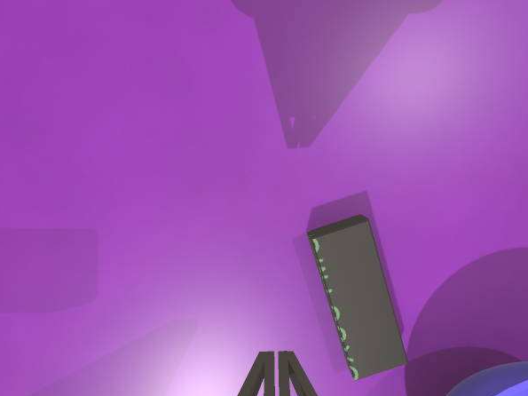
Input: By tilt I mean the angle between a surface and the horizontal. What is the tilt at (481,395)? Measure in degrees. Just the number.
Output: 78
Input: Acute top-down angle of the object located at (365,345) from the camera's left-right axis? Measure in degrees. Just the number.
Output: 72
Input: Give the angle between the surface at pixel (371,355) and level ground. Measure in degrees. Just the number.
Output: 0
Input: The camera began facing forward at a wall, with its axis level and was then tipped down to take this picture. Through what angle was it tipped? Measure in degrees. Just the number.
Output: 83
